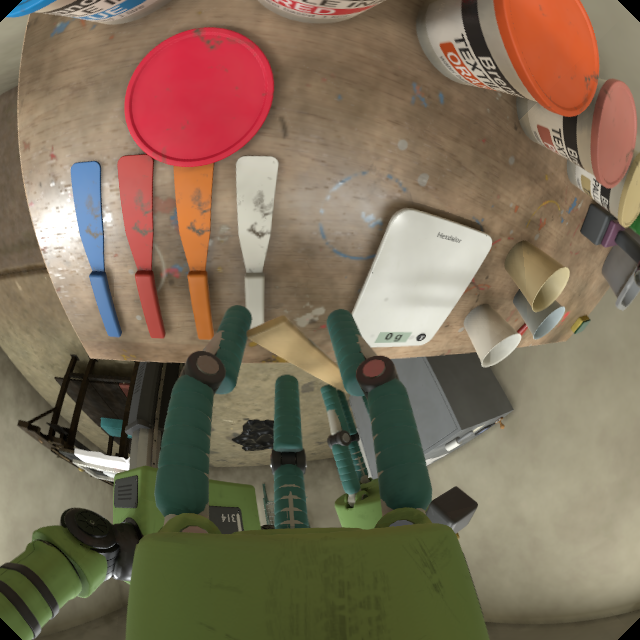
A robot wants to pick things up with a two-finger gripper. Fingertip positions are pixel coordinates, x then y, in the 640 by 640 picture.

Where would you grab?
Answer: [[92, 298], [120, 300]]

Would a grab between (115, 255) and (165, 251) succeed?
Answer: No

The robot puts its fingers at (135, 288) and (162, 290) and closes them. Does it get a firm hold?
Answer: Yes

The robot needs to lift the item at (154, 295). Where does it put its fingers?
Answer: [[135, 299], [167, 300]]

